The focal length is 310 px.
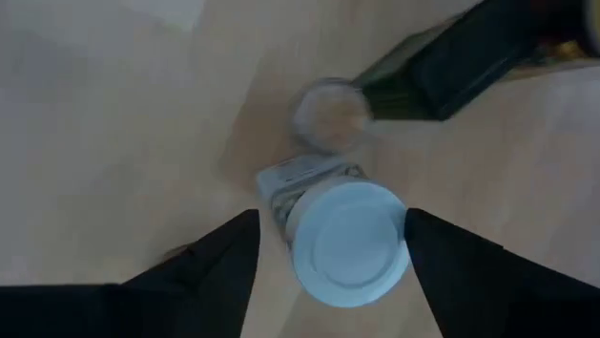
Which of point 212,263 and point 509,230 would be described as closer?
point 212,263

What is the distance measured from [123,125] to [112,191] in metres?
0.042

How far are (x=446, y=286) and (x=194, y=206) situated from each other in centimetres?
16.1

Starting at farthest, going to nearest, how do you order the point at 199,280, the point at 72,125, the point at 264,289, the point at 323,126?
the point at 264,289
the point at 72,125
the point at 323,126
the point at 199,280

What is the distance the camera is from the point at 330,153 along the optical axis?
152 millimetres

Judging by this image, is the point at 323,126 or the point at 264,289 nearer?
the point at 323,126

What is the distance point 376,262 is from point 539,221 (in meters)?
0.205

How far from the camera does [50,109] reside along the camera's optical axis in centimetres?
18.2

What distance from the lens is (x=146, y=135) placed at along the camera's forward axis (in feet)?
0.624

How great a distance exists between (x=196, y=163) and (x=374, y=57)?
0.130m

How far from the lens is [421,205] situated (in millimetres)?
219

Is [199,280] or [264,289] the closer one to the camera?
[199,280]

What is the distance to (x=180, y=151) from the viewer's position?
0.194 m

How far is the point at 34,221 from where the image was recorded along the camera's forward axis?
0.630ft

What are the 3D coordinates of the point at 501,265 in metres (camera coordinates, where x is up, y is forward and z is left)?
(-0.021, 0.065, -0.043)

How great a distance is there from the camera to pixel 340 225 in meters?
0.098

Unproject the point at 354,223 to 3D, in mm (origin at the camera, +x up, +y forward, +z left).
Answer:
(-17, 98, -17)

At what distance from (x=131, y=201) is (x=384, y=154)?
0.547 feet

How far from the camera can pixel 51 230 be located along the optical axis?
0.194m

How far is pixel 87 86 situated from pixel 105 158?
0.043 meters

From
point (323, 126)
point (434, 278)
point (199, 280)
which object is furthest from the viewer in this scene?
point (323, 126)

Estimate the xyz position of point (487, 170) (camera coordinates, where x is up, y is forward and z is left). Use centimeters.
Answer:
(-0.1, 22.0, -13.5)

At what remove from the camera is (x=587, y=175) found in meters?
0.229
